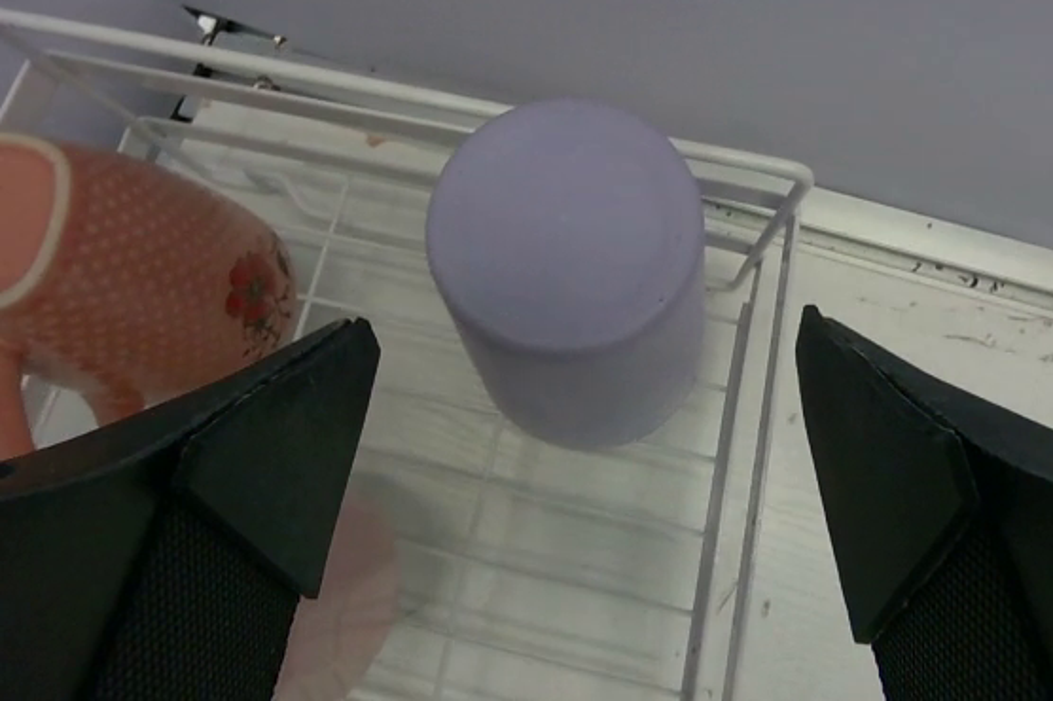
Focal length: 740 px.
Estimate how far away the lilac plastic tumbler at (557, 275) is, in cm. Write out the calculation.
True size ≈ 5.8 cm
Edges: (432, 275), (703, 275)
Size in pixels = 703 - 432 = 271 px
Depth = focal length × true size / size in pixels = 740 × 5.8 / 271 = 15.8 cm
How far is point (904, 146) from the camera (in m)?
0.298
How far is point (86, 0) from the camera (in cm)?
32.4
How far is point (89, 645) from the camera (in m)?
0.074
